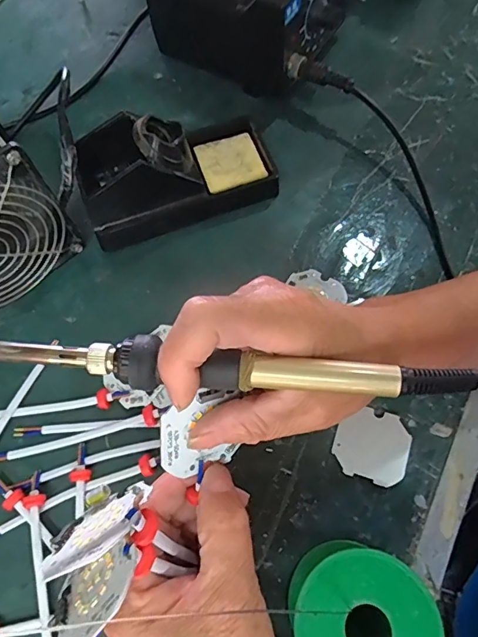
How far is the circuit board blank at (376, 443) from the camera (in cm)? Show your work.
Endpoints: (334, 436), (409, 456)
Physical size: about 5.1 cm
Size in the image = sqrt((409 - 334)^2 + (456 - 436)^2) = 78 px
Focal length: about 470 px
Depth = focal length * physical size / size in the image = 470 * 5.1 / 78 = 30.7 cm
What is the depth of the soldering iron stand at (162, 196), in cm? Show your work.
Endpoints: (80, 194), (258, 135)
Physical size: about 14.6 cm
Size in the image = sqrt((258 - 80)^2 + (194 - 135)^2) = 188 px
Depth = focal length * physical size / size in the image = 470 * 14.6 / 188 = 36.5 cm
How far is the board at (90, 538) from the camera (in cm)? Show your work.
Endpoints: (44, 578), (151, 487)
Physical size: about 5.8 cm
Size in the image = sqrt((151 - 44)^2 + (578 - 487)^2) = 140 px
Depth = focal length * physical size / size in the image = 470 * 5.8 / 140 = 19.5 cm
